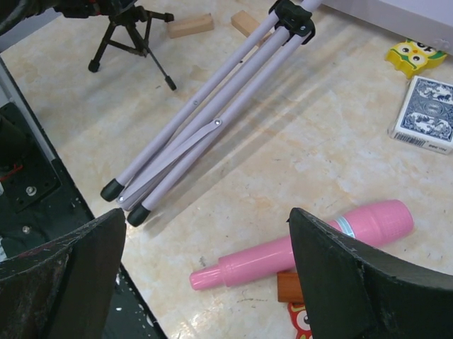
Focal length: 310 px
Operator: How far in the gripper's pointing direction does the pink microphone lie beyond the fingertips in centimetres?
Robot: About 7.4 centimetres
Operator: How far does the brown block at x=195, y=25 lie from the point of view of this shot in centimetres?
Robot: About 50.8 centimetres
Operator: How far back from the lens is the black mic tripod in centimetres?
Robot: About 40.4 centimetres
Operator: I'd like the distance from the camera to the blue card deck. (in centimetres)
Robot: About 35.9 centimetres
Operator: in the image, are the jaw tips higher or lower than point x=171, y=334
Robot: Higher
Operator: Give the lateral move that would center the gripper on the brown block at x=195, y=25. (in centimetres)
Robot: 2.8 centimetres left
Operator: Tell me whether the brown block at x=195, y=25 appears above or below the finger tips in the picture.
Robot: Above
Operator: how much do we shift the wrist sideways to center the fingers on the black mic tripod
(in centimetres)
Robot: 9.9 centimetres left
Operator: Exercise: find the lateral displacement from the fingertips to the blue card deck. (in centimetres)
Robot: 25.5 centimetres right
